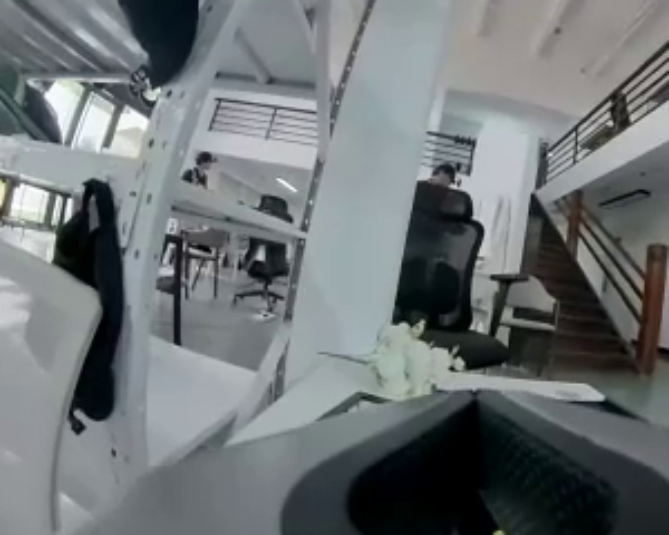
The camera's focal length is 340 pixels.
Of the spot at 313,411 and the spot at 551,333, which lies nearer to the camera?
the spot at 313,411
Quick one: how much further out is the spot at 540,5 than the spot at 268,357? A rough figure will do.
around 3.1 m
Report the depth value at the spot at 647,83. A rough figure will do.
around 2.6 m
